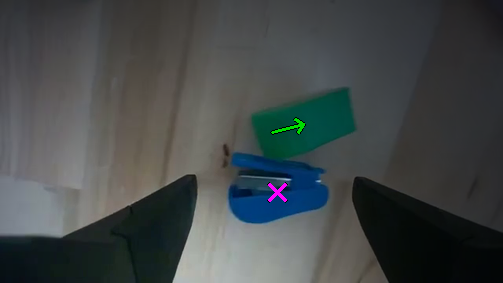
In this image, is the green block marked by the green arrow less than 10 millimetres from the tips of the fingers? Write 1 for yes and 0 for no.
0

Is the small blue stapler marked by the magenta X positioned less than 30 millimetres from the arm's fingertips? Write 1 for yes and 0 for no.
1

